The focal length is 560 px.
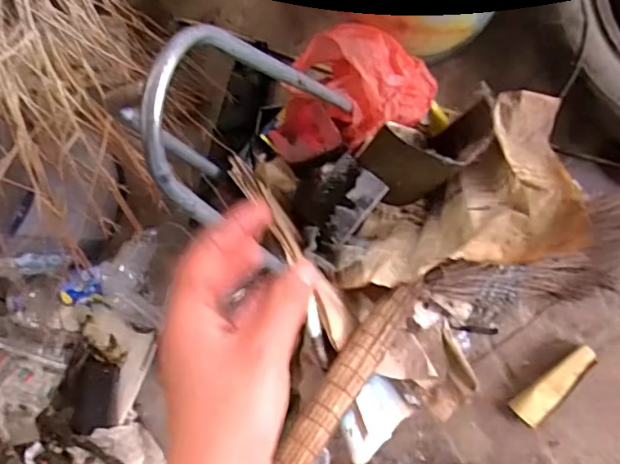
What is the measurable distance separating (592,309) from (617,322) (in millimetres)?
37

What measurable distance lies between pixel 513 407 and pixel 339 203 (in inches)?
15.75

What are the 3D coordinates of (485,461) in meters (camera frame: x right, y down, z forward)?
(0.258, 0.338, 0.823)

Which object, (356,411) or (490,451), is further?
(490,451)

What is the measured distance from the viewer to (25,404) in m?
0.907

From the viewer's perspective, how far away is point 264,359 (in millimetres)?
246

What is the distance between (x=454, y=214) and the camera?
0.691 metres

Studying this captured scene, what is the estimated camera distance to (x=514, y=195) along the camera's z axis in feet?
2.115

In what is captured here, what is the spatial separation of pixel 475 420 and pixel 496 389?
55 millimetres

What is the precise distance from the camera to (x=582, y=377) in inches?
31.31

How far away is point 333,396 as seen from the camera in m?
0.607

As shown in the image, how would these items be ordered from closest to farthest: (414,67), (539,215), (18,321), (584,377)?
(539,215) → (414,67) → (584,377) → (18,321)

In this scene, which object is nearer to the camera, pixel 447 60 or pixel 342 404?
pixel 342 404

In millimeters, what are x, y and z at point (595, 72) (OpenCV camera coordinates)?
(355, -199, 698)

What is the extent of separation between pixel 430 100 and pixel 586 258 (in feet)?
1.035

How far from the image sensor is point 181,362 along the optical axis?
9.88 inches

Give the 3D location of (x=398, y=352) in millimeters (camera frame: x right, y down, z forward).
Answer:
(118, 160, 743)

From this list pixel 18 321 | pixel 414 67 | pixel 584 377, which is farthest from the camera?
pixel 18 321

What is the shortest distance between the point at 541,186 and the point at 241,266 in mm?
441

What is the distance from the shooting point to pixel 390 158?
0.662 metres

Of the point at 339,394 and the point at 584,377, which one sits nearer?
the point at 339,394

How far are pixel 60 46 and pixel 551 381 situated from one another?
0.767 metres

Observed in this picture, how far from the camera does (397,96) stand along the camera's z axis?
661 millimetres
